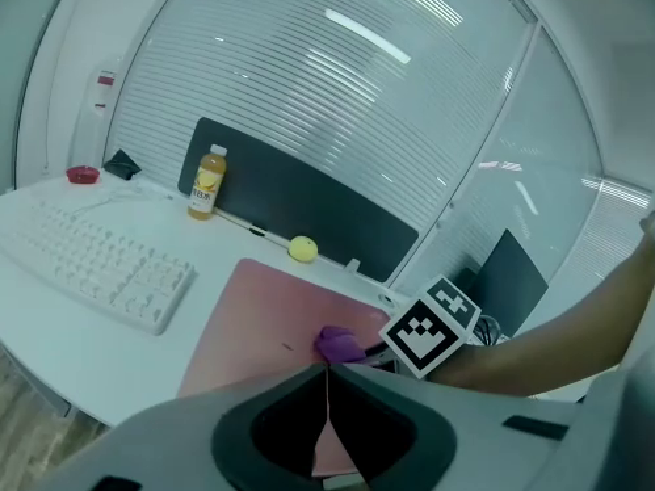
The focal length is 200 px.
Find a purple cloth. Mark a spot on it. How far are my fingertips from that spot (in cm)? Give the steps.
Where the fingertips would meet: pixel (341, 359), depth ~ 11.0 cm
Purple cloth: pixel (338, 343), depth ~ 29.5 cm
Forward = object depth - fingertip depth = 29.5 - 11.0 = 18.5 cm
Right of the fingertips ~ 0.8 cm
Down from the fingertips ~ 6.2 cm
Total distance = sqrt(forward**2 + right**2 + down**2) = sqrt(18.5**2 + 0.8**2 + 6.2**2) = 19.5 cm
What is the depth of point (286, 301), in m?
0.393
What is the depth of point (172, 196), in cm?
49.8
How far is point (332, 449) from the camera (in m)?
0.188
